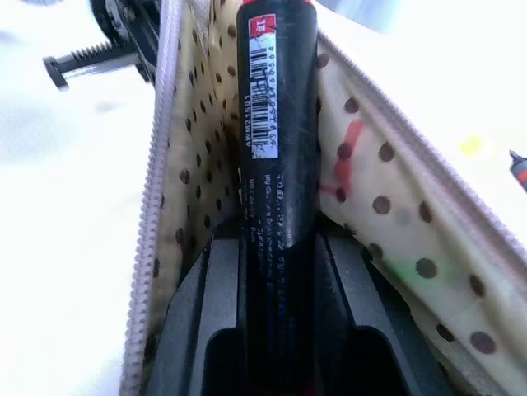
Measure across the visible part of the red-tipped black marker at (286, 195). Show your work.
Physical size ≈ 1.8 cm
Edges: (242, 196), (315, 195)
Size in pixels = √((315 - 242)² + (196 - 195)²) = 73 px
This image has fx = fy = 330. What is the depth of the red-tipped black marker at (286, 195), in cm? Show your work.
Distance = focal length × physical size / size in pixels = 330 × 1.8 / 73 = 8.1 cm
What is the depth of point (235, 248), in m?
0.074
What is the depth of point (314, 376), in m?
0.080
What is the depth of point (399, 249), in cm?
7.5
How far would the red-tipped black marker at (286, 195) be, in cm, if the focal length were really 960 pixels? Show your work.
Distance = focal length × physical size / size in pixels = 960 × 1.8 / 73 = 23.7 cm
